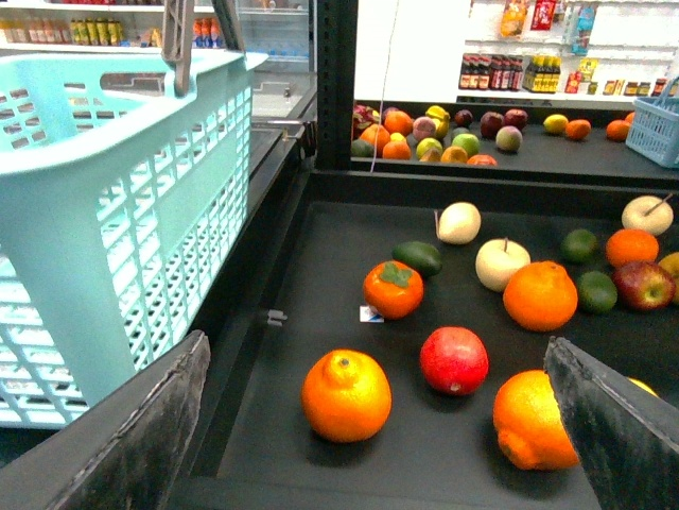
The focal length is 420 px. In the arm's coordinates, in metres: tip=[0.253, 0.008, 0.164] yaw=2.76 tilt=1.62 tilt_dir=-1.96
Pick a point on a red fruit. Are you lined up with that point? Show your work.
Red fruit: at (455, 360)
Where the gripper would land if lowered vertically: below the picture
Error right in the picture: about 0.136 m
Error up in the picture: about 0.301 m
Picture right, in the arm's axes = (cos(yaw), sin(yaw)) = (cos(2.76), sin(2.76)) = (-0.928, 0.372)
Picture up, in the arm's axes = (-sin(yaw), cos(yaw)) = (-0.372, -0.928)
Move = error right * picture right + error up * picture up = 0.136 * (-0.928, 0.372) + 0.301 * (-0.372, -0.928) = (-0.238, -0.229) m
Goal = tip + move = (0.253, 0.008) + (-0.238, -0.229) = (0.015, -0.221) m
Length of the move = sqrt((-0.238)^2 + (-0.229)^2) = 0.330 m
Lined up (within 0.02 m)? 0.330 >= 0.02, so no
